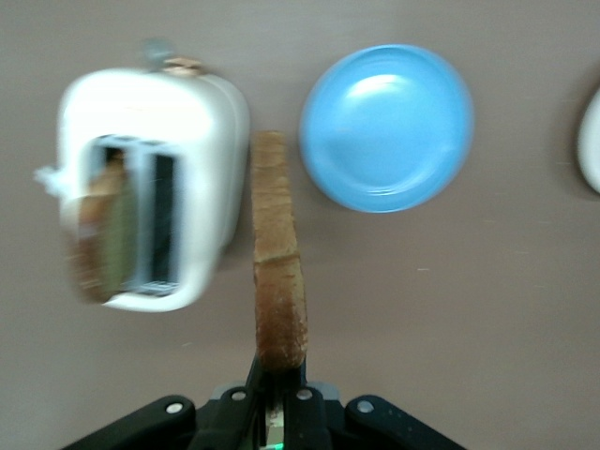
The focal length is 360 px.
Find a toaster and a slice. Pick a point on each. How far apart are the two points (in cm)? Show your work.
Toaster: at (206, 169), depth ≈ 31.2 cm
Slice: at (277, 273), depth ≈ 12.2 cm
Offset in the image plane ≈ 10.0 cm
Depth offset = 31.2 - 12.2 = 19.0 cm
Distance = sqrt(offset in the image plane^2 + depth offset^2) = sqrt(10.0^2 + 19.0^2) = 21.5 cm
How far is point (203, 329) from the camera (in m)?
0.561
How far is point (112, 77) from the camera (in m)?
0.279
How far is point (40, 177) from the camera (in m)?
0.461
